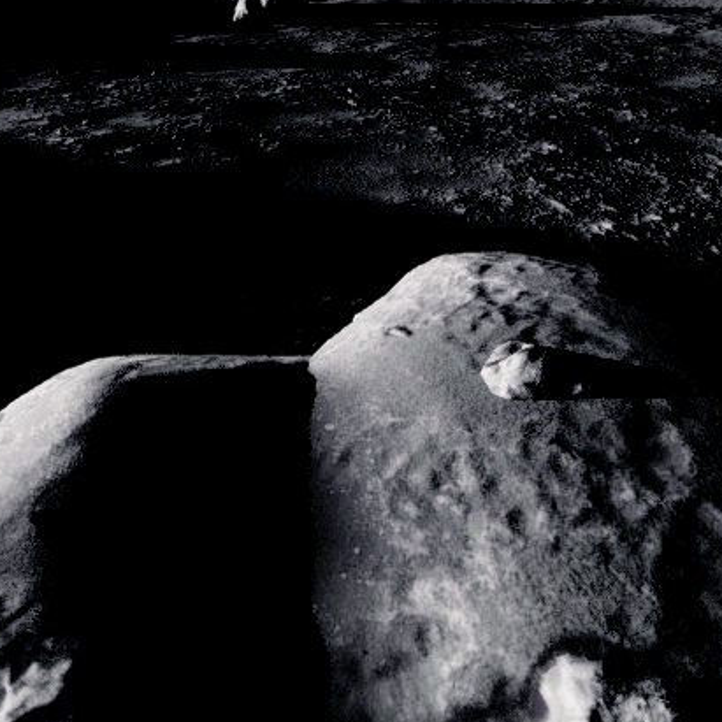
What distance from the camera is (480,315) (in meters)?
1.14

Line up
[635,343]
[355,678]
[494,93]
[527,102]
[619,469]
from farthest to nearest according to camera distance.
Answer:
[494,93]
[527,102]
[635,343]
[619,469]
[355,678]

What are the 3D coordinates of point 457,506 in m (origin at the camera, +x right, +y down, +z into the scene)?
(0.13, 0.19, 0.70)

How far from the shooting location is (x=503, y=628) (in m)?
0.57

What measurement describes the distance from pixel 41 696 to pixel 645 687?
0.57 meters

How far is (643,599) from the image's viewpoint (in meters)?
0.57

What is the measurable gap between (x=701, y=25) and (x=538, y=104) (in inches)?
344

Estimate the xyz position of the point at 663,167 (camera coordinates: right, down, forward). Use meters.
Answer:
(1.90, -1.21, 3.42)

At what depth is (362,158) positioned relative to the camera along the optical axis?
11.3ft

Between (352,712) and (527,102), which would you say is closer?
(352,712)

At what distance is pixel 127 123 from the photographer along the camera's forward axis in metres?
4.14

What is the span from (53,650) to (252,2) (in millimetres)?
13231

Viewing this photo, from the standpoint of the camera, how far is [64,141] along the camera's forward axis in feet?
12.1

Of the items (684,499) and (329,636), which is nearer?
(329,636)

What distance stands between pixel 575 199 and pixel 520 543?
2645mm

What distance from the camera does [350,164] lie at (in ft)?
11.0

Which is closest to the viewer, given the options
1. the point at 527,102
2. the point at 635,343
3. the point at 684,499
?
the point at 684,499

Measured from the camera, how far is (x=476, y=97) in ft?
17.5

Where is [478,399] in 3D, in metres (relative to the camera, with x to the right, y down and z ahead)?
(0.19, 0.06, 0.87)

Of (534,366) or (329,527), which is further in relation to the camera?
(534,366)

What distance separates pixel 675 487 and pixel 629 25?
43.9 feet

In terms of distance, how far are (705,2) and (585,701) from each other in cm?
1797

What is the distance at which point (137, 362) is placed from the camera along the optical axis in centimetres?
110
